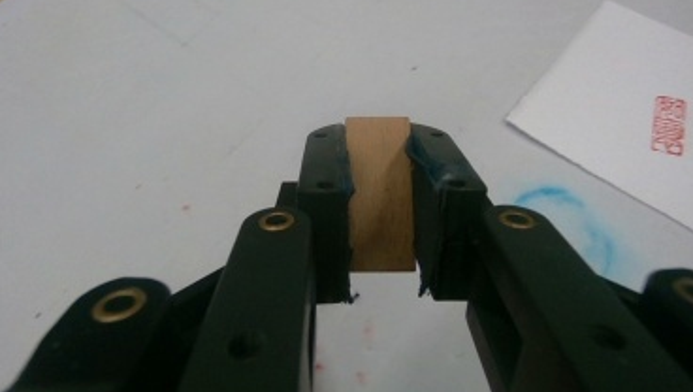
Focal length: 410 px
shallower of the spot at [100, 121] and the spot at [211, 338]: spot at [211, 338]
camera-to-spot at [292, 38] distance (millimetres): 243
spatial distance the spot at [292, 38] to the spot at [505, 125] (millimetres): 133
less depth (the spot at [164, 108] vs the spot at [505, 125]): spot at [505, 125]
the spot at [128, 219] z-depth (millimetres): 211
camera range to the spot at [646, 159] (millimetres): 188
